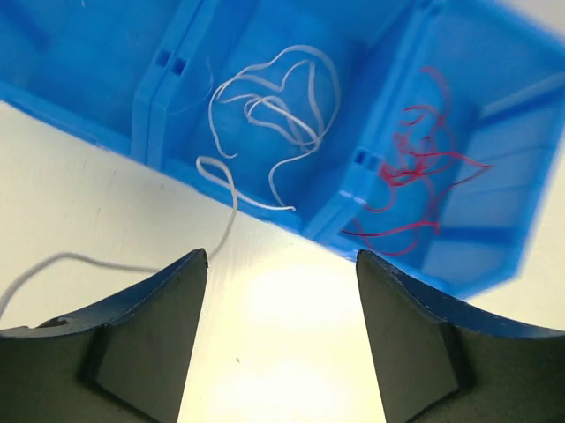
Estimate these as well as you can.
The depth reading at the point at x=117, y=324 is seven centimetres.
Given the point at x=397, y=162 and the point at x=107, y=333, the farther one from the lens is the point at x=397, y=162.
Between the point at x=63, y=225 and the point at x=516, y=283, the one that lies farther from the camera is the point at x=516, y=283.
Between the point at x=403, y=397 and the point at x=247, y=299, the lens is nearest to the point at x=403, y=397.
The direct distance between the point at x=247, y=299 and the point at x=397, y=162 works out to twenty-one centimetres.
